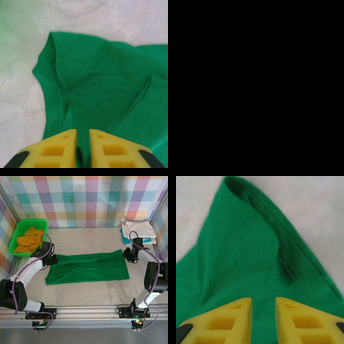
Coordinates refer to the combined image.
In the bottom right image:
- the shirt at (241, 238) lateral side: left
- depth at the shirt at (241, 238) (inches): 6.2
